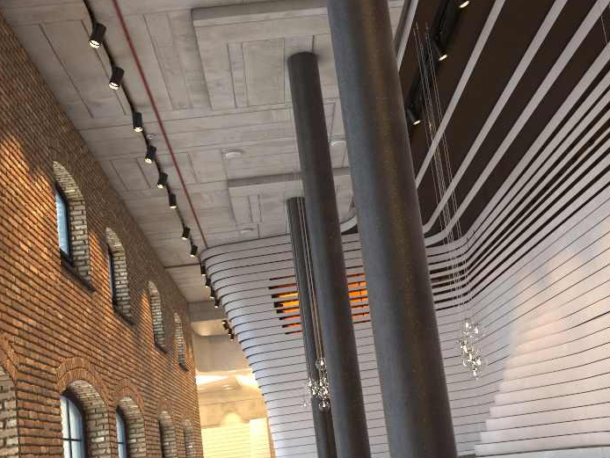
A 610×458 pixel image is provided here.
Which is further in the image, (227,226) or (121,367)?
(227,226)

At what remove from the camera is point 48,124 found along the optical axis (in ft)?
31.7

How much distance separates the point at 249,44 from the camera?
931cm

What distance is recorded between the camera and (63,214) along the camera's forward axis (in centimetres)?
1093

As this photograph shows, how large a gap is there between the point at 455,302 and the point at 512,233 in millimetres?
3864

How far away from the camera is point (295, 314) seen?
56.7ft

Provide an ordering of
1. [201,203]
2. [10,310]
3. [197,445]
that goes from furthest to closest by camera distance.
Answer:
[197,445] > [201,203] > [10,310]

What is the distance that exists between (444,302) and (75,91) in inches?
369

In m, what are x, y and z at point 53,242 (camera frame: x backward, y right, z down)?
(-9.07, -2.94, 0.16)

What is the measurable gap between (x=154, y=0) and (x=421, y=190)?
7318 millimetres

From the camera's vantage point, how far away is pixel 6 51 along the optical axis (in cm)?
834

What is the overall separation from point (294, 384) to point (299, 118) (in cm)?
901

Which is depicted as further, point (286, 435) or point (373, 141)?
point (286, 435)

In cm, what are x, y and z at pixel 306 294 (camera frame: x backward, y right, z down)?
(-1424, 2, 122)

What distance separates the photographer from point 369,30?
15.6 feet

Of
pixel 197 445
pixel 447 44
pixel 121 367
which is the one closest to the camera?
pixel 447 44

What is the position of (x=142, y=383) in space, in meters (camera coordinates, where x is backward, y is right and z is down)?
(-13.75, -2.92, 2.78)

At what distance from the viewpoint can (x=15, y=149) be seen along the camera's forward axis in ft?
26.7

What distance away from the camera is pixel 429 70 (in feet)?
35.1

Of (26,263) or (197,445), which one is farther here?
(197,445)

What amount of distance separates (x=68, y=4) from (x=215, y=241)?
943cm

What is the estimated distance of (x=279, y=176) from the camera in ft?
45.6

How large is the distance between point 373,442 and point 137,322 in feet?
19.2
